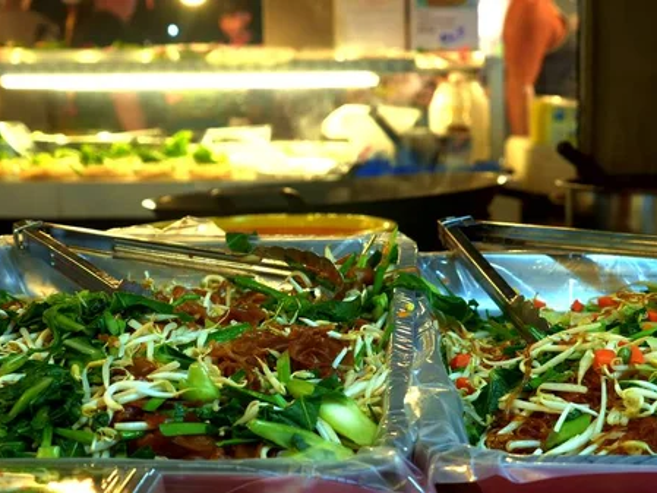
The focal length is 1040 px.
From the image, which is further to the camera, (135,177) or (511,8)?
(511,8)

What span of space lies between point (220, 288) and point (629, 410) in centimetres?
96

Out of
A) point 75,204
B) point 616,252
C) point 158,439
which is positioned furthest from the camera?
point 75,204

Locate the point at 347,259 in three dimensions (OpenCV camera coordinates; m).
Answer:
(0.04, 0.03, 2.27)

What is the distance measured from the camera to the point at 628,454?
55.5 inches

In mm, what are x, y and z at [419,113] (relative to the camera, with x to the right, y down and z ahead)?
(466, -684, 5339)

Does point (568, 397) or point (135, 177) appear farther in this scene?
point (135, 177)

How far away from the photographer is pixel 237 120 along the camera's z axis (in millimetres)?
5627

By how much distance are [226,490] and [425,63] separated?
419 centimetres

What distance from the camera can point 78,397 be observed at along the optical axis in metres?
1.53

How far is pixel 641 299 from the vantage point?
2.10 metres

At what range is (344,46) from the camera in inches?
222

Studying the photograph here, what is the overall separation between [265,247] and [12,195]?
3.26 m

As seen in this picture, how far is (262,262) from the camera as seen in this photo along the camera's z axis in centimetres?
227

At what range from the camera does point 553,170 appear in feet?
20.8

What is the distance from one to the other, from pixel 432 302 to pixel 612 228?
1005 millimetres

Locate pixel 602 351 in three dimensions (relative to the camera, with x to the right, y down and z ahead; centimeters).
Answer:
(43, 17, 165)

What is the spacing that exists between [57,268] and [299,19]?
3836 millimetres

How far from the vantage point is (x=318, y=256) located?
220 cm

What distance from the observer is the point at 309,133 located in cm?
557

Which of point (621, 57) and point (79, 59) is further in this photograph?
point (79, 59)

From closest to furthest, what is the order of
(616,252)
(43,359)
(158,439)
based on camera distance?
(158,439)
(43,359)
(616,252)

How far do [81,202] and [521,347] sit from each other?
3722 mm
